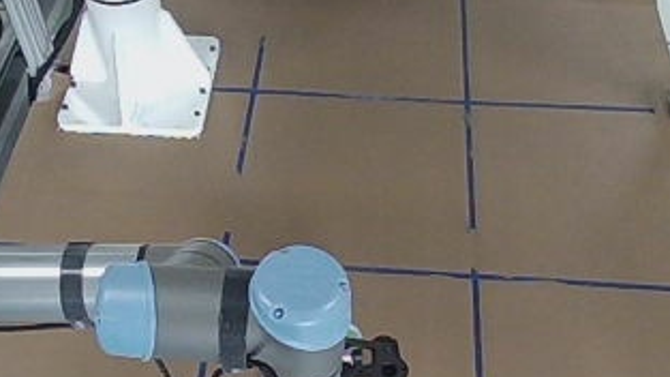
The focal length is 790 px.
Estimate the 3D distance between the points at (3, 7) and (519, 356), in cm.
101.5
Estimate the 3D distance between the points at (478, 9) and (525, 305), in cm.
73.6
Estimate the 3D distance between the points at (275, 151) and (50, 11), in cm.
46.0
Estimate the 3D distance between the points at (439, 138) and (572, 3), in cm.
50.1
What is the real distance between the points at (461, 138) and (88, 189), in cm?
65.8
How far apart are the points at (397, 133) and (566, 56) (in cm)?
41.0
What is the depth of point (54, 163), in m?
1.377
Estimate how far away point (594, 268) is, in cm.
125.2
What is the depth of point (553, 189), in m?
1.349
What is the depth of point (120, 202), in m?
1.327
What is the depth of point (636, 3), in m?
1.640
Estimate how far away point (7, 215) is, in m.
1.306
